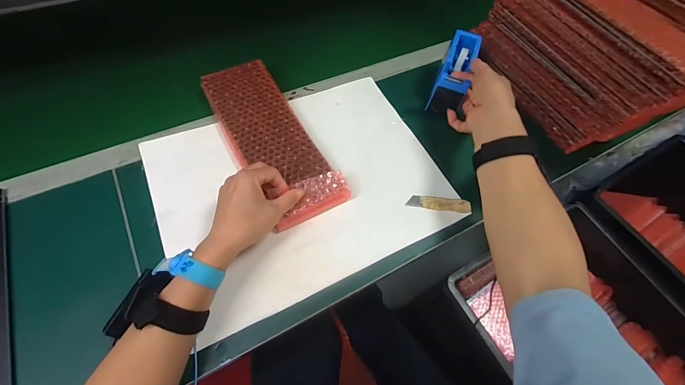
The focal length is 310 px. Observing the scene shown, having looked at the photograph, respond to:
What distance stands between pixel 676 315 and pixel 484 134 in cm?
65.2

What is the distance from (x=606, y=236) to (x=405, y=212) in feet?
1.930

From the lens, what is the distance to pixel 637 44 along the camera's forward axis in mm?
376

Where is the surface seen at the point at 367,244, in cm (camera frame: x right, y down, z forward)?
(3.3, 6.8, 39.9)

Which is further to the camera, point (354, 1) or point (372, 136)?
point (354, 1)

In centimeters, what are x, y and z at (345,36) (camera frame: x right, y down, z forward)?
(1.0, -48.7, 95.4)

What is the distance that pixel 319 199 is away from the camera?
1.316ft

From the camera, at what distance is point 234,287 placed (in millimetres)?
356

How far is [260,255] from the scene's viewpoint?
14.83 inches

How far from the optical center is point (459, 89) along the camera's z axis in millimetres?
459

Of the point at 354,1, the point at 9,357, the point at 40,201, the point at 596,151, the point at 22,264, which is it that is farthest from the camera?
the point at 354,1

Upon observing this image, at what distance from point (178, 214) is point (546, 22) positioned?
23.56 inches

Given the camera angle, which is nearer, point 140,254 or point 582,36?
point 140,254

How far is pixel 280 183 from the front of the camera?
0.381 m

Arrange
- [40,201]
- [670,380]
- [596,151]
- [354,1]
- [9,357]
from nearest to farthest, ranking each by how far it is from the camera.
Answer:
[9,357]
[40,201]
[596,151]
[670,380]
[354,1]

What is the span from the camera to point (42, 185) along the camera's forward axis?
0.410 metres

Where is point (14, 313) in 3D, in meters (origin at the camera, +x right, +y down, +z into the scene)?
(-0.355, 0.131, 0.331)

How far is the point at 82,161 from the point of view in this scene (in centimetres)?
43.5

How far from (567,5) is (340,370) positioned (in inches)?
25.91

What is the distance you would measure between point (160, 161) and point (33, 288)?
0.645 feet

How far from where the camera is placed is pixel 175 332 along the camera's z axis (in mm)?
289

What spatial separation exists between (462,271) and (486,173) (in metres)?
0.321

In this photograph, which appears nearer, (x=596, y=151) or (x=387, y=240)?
(x=387, y=240)
